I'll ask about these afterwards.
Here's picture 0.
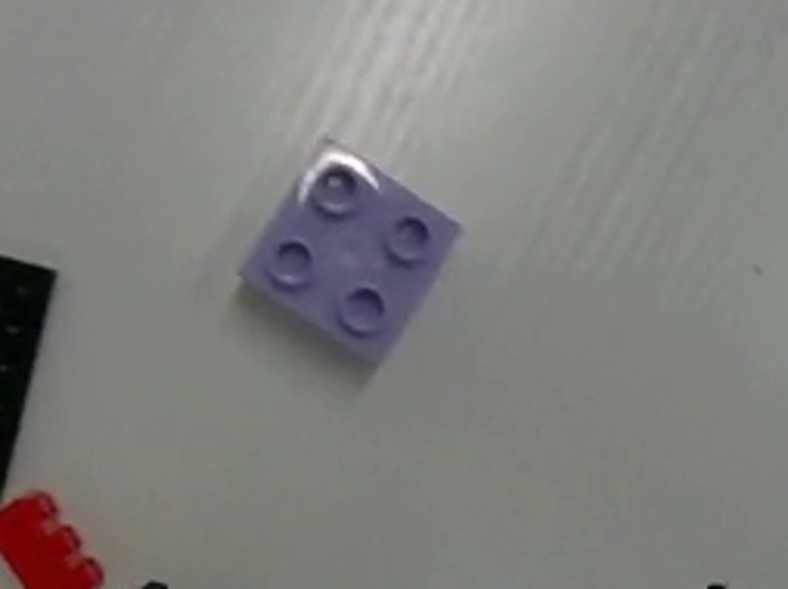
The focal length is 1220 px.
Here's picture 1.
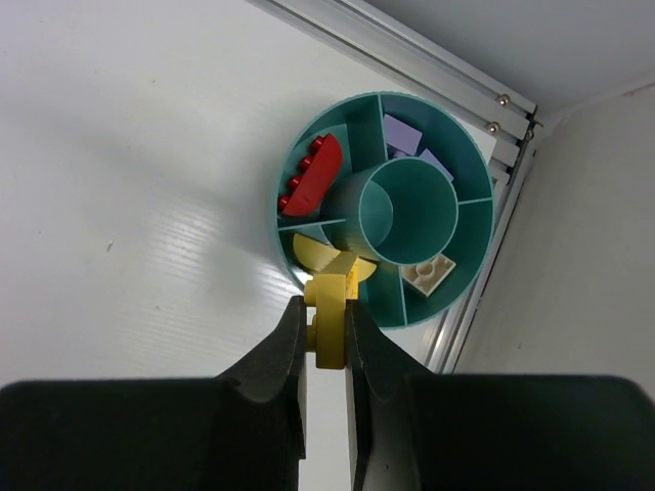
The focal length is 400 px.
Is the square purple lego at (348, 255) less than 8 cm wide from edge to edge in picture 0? yep
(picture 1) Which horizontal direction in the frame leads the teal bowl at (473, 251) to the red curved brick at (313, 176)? left
